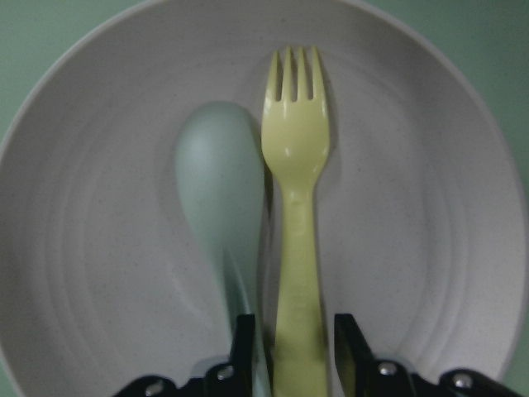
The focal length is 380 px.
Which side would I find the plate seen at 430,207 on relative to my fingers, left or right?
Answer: right
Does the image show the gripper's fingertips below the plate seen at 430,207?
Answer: yes
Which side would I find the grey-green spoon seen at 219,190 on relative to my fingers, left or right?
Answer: left
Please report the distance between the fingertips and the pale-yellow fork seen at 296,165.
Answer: approximately 7 cm
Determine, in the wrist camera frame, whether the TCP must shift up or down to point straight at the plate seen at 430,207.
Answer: up
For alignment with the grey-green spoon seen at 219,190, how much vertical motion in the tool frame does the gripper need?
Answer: up 6 cm
